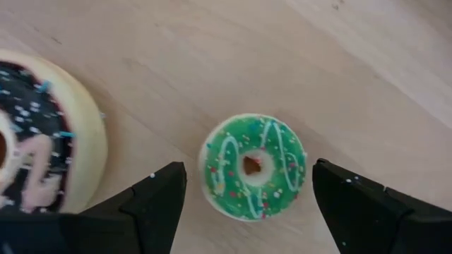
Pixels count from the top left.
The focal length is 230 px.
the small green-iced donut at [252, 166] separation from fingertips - 0.8 centimetres
